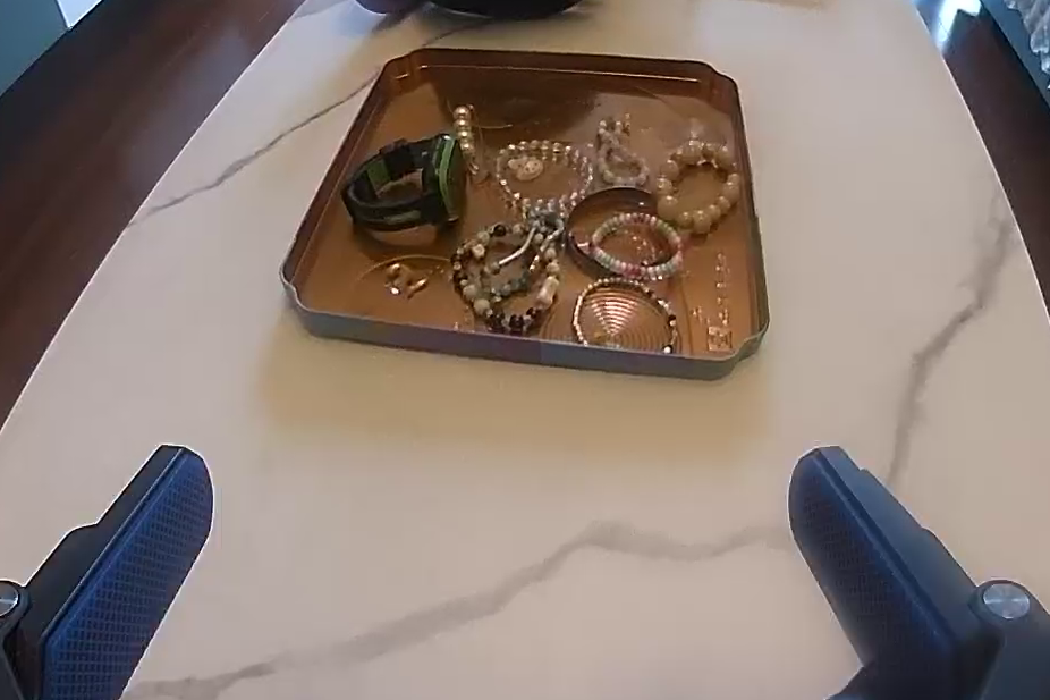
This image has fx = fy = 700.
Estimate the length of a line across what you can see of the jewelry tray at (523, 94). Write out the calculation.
True size ≈ 26.2 cm
Edges: (318, 186), (758, 226)
Size in the image = √((758 - 318)² + (226 - 186)²) = 442 px
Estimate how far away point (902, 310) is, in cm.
34.2
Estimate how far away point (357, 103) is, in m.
0.486
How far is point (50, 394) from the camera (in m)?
0.328
